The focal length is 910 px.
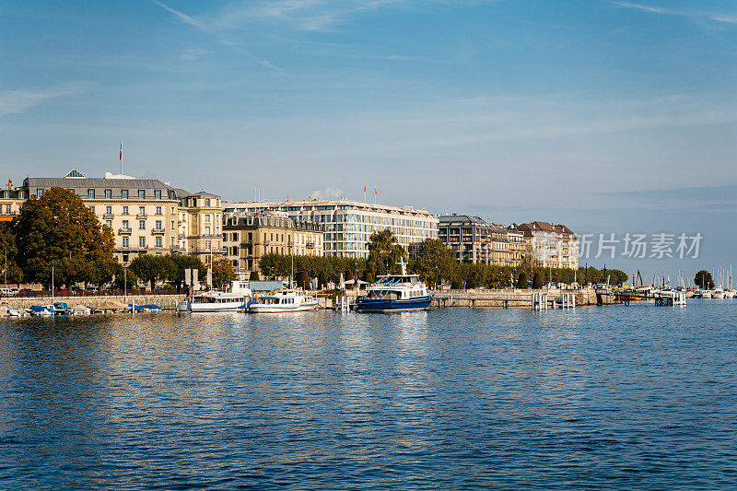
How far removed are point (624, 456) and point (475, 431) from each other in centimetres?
696

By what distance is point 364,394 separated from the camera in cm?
4991

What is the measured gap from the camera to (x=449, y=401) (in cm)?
4788

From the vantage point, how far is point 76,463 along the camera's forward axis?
3372 cm

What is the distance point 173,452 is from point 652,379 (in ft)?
110

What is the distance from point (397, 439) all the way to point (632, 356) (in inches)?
1611

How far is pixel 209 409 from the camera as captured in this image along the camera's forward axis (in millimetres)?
44656

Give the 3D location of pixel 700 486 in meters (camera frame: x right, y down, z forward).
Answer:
(11.22, 8.16, 30.75)

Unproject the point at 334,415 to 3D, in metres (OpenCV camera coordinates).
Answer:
(-1.59, 8.06, 43.06)

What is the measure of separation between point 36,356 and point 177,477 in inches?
1642

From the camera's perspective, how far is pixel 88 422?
1629 inches

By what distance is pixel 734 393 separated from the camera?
50594 millimetres

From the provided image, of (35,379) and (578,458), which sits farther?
(35,379)

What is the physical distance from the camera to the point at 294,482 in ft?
102

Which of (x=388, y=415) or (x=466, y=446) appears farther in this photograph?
(x=388, y=415)

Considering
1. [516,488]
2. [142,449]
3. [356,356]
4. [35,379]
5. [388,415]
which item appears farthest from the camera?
[356,356]

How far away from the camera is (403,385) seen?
178 ft

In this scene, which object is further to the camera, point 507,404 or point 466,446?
point 507,404

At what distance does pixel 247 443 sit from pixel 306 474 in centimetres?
576

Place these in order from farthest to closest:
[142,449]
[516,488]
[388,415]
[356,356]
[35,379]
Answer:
[356,356] → [35,379] → [388,415] → [142,449] → [516,488]

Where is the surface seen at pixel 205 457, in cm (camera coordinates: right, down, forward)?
(-619, 806, 3462)

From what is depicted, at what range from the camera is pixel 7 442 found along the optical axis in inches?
1462

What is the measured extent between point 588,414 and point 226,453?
18.2 meters
